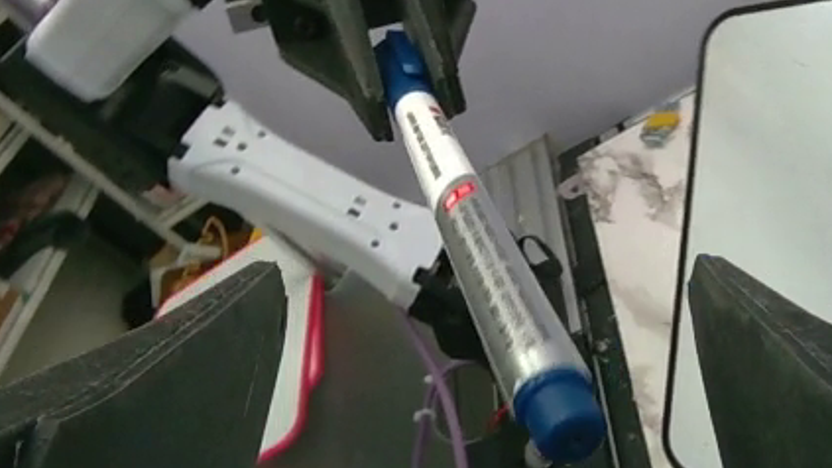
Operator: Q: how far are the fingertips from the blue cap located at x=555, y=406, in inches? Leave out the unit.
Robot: 2.3
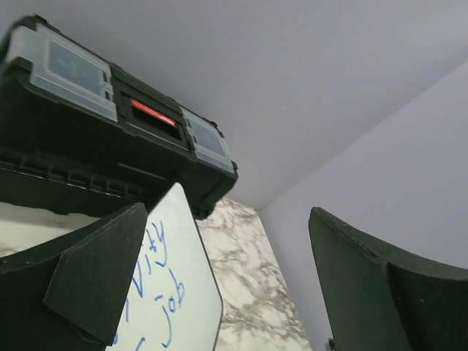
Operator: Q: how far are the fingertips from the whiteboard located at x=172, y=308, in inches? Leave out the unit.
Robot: 11.8
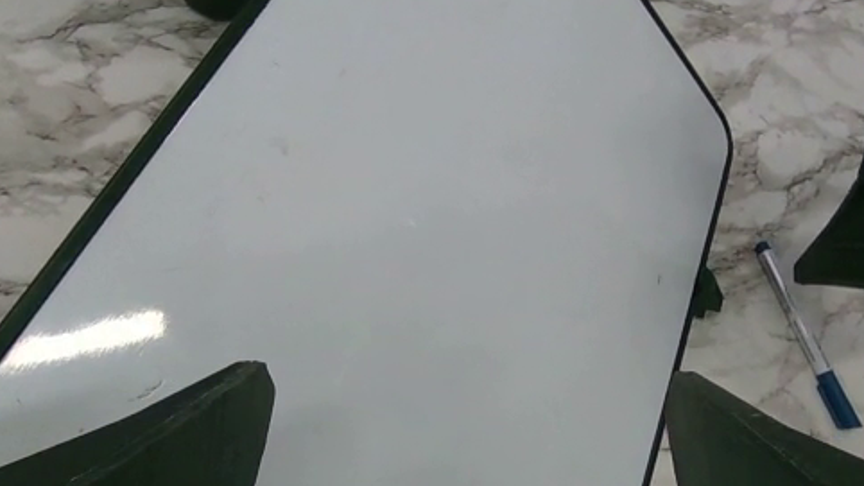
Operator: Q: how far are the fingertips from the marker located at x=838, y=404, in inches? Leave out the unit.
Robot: 15.7
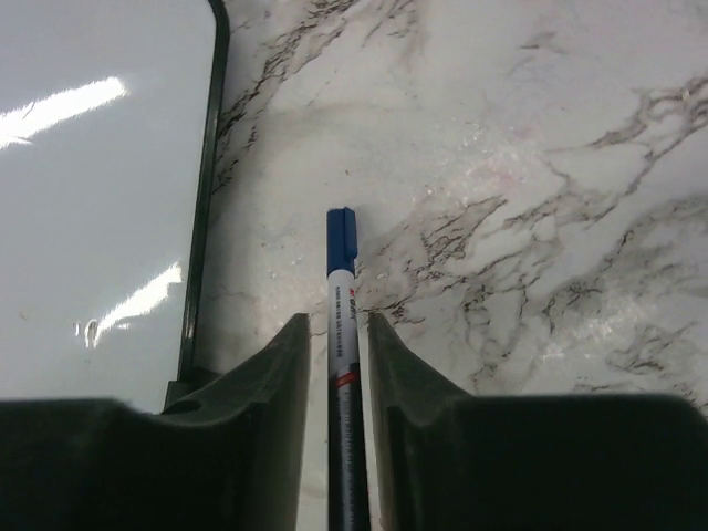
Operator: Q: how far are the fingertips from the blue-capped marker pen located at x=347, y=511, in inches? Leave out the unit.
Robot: 2.4
